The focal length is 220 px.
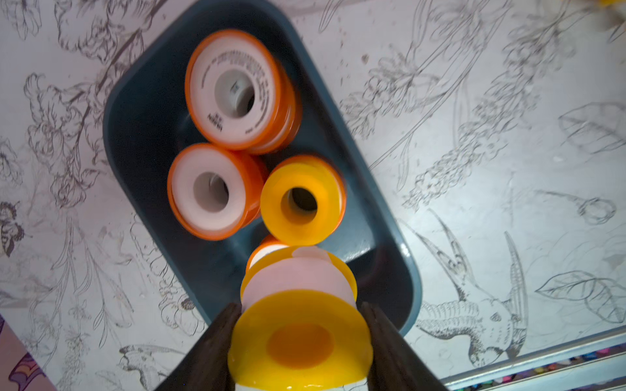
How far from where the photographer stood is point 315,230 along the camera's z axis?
0.162 m

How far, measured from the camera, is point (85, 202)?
0.885 ft

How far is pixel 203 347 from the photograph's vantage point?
2.57 inches

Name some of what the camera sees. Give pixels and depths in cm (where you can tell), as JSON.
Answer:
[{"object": "yellow-flanged sealing tape spool", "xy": [299, 341]}, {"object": "teal storage box", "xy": [136, 111], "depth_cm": 17.8}, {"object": "yellow spool", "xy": [301, 199]}]

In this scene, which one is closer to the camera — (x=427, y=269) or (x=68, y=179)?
(x=427, y=269)

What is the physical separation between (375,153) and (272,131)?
92 millimetres

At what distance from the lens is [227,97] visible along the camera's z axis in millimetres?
163

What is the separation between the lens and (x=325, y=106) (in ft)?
0.439

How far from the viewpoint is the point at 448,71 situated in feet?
0.560

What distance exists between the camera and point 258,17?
0.449ft

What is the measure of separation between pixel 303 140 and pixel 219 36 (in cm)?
9.4

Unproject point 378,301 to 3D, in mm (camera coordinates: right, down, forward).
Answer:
(61, 83, 177)

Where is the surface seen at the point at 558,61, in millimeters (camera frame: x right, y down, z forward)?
(183, -87, 157)

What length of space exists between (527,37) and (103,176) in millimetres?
415

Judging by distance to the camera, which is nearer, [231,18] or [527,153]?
[231,18]

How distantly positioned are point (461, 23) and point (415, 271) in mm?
173

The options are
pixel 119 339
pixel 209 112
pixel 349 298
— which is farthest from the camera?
pixel 119 339

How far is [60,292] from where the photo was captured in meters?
0.310
